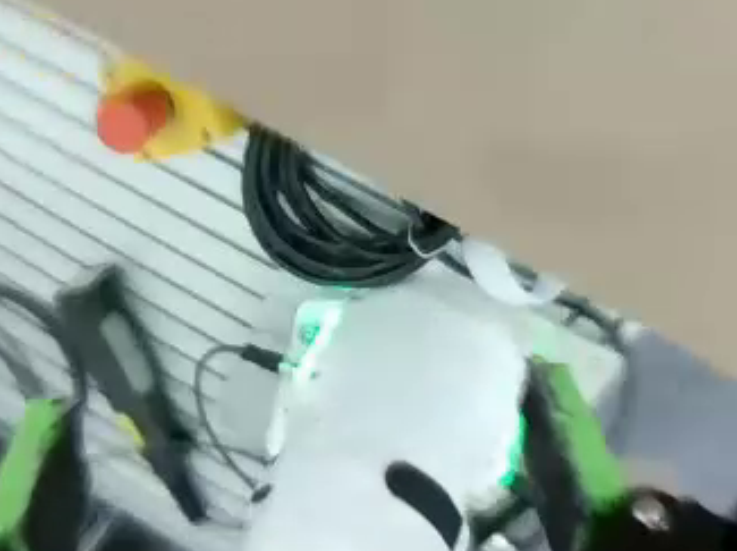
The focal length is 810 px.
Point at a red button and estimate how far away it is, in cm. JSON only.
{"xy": [137, 112], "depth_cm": 46.7}
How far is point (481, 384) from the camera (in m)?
0.51
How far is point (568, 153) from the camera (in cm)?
36.2
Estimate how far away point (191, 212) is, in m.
0.60
